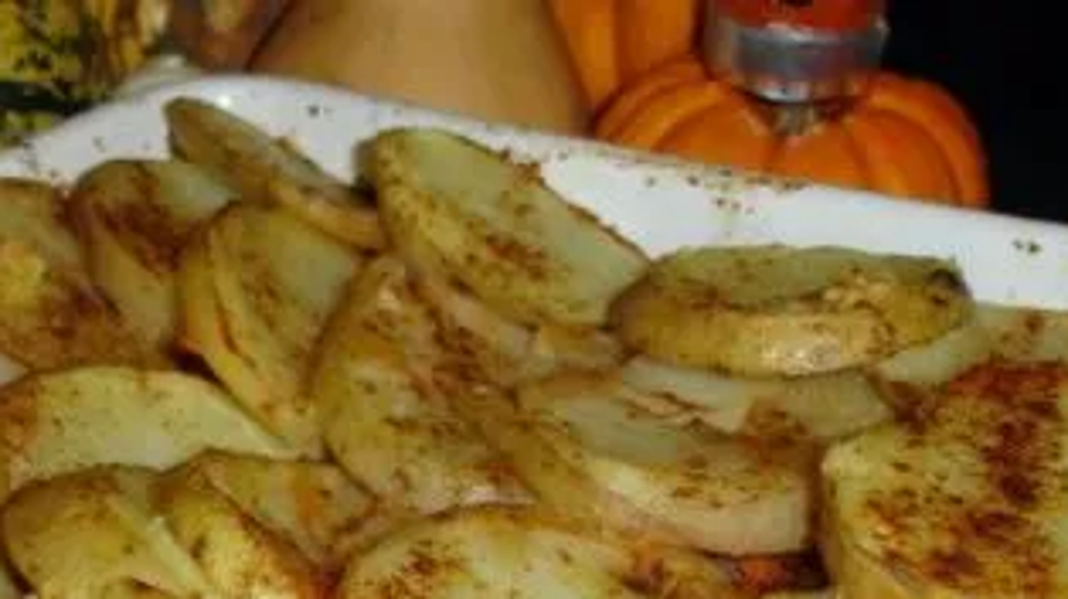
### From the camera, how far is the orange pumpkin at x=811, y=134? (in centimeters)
About 74.0 centimeters

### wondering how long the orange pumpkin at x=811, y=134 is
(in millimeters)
About 87 millimeters

